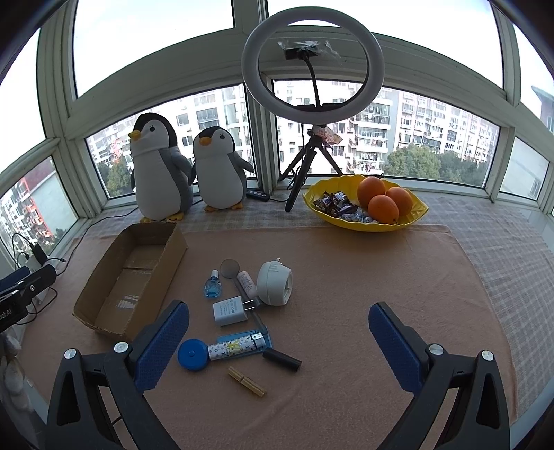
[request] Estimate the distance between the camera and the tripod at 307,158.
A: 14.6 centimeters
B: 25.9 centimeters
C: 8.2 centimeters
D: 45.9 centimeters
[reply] D
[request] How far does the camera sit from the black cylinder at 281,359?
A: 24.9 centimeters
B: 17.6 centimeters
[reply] A
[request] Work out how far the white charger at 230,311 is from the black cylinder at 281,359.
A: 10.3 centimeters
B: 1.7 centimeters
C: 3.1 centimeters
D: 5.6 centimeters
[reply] A
